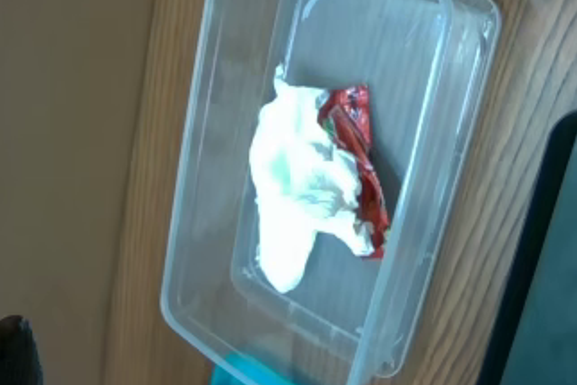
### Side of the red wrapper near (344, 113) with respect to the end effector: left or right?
right

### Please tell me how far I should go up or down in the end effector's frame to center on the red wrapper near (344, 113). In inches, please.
down: 4.1 inches

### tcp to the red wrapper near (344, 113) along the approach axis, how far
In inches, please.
14.2 inches

